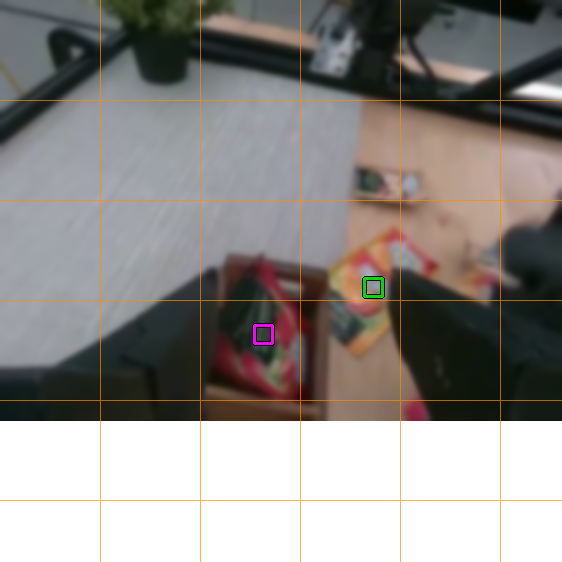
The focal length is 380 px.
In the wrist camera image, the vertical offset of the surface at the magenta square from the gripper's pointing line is 80 mm down.
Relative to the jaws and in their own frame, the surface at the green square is 79 mm right, 108 mm down and 178 mm forward.
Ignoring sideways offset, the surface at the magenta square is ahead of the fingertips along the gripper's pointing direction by 80 mm.
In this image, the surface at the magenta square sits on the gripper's left.
